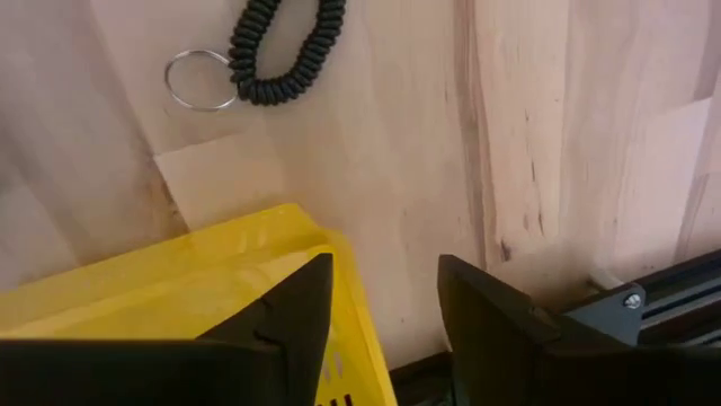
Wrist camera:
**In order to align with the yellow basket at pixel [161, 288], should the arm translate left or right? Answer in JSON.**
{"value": "left"}

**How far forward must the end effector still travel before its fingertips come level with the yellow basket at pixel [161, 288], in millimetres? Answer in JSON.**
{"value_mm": 5}

